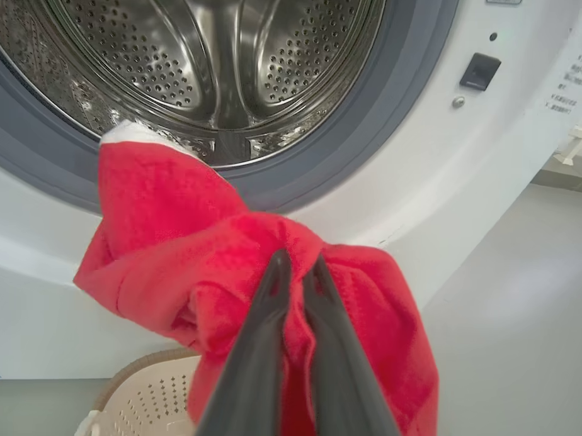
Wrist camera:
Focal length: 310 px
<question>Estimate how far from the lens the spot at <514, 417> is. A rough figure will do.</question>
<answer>The depth is 0.47 m.</answer>
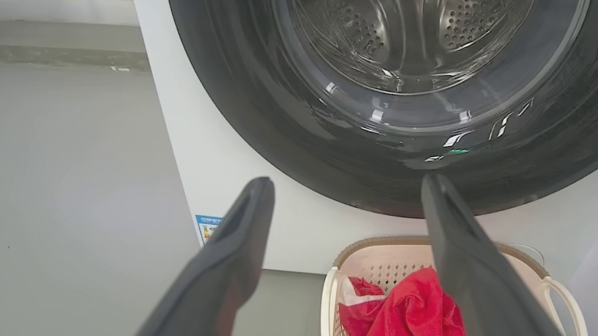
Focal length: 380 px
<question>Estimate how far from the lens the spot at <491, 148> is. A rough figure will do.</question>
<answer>The depth is 0.38 m.</answer>
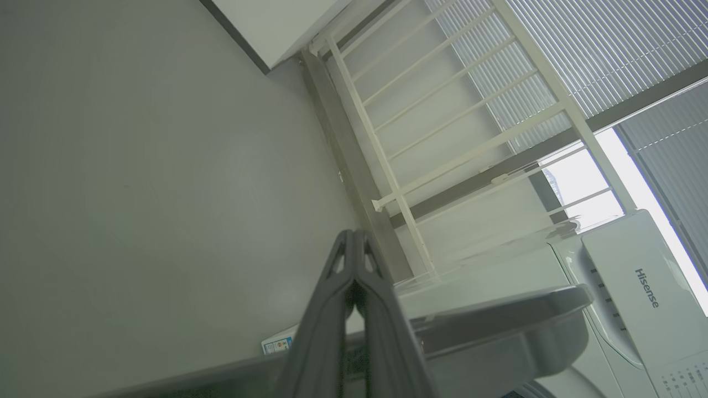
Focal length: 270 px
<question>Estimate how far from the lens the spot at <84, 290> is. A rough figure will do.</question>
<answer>The depth is 0.45 m.</answer>
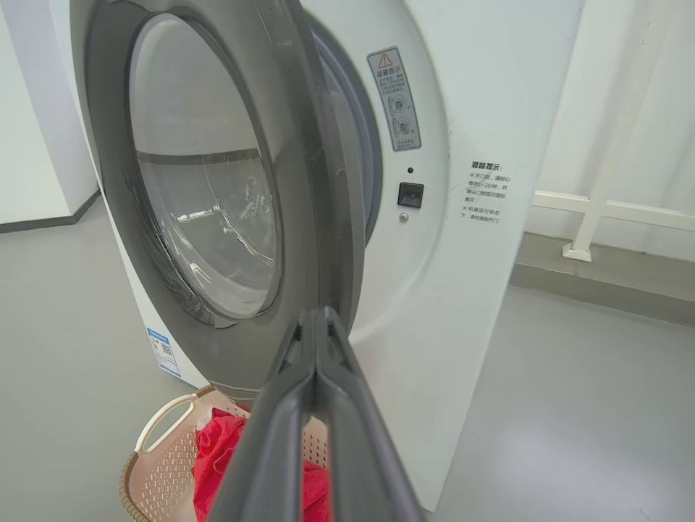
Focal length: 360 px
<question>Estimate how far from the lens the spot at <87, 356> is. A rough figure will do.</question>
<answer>The depth is 0.72 m.</answer>
